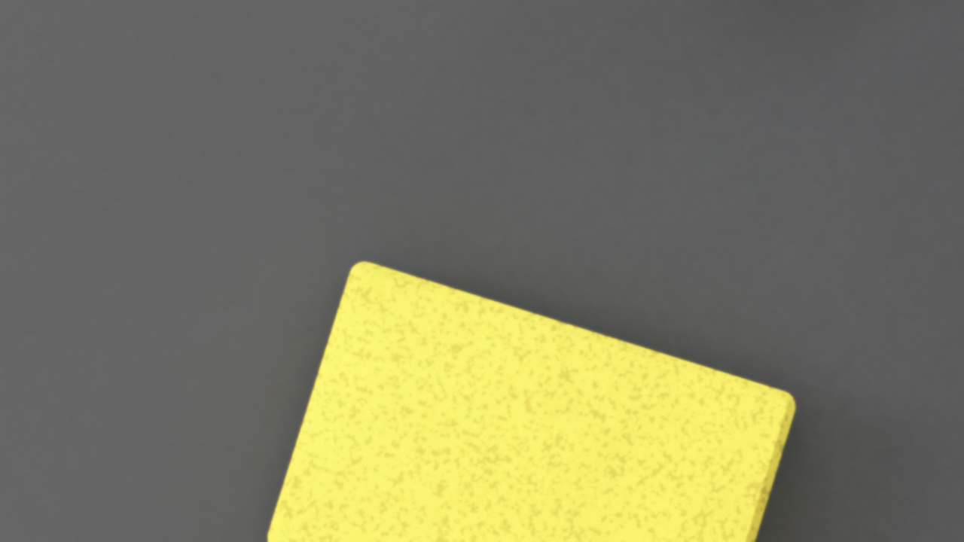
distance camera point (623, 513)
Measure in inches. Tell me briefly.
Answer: Somewhere near 32 inches.
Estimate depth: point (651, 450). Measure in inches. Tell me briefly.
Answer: About 32 inches.
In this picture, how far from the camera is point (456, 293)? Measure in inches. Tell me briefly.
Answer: Close to 32 inches.
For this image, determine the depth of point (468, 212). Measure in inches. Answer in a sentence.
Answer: The depth is 33 inches.
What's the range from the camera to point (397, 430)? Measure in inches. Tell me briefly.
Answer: Approximately 32 inches.
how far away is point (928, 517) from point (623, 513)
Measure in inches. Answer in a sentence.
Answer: I get 3 inches.
